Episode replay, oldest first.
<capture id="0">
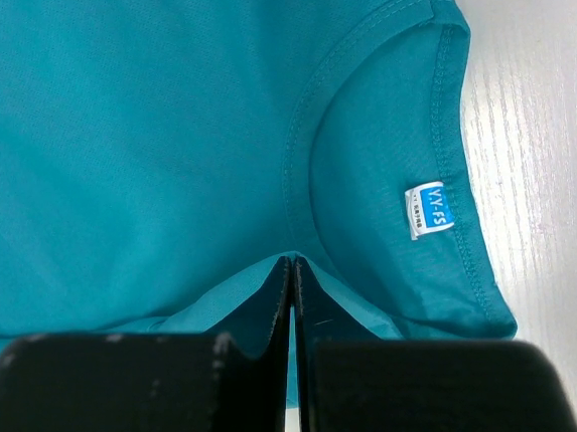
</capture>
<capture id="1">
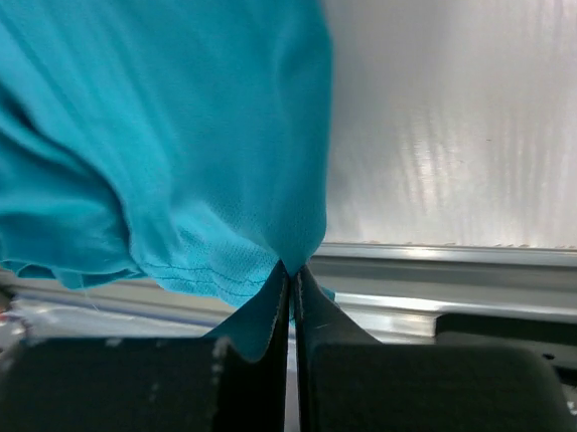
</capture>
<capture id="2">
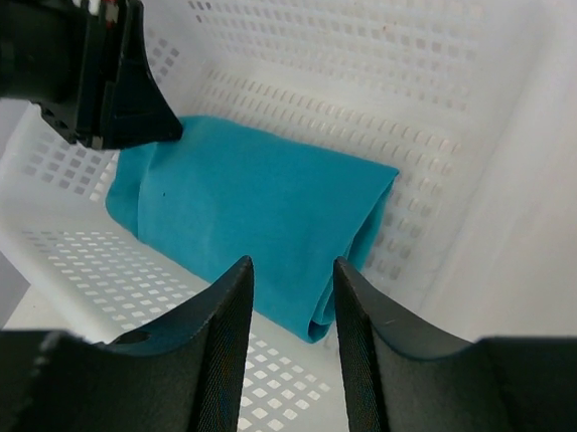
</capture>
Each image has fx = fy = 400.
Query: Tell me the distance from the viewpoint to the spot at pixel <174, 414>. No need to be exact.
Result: I'd estimate 6 cm.
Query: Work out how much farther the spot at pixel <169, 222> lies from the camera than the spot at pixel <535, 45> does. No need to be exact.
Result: Looks like 11 cm.
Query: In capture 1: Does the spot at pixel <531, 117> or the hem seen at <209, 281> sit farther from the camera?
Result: It would be the hem seen at <209, 281>.
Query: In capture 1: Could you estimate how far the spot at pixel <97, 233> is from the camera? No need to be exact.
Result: Depth: 20 cm.
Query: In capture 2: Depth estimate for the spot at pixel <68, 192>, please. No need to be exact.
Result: Somewhere near 35 cm.
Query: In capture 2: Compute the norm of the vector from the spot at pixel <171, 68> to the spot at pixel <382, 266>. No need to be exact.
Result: 28 cm
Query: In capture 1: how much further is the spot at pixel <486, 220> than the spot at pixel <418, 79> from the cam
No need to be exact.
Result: Around 4 cm, I think.
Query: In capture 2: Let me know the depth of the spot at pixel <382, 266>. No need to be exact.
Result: The depth is 28 cm.
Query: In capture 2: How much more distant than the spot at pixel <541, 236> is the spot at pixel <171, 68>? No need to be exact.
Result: 15 cm farther.
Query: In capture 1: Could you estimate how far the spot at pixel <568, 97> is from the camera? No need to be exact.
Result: It's roughly 10 cm from the lens.
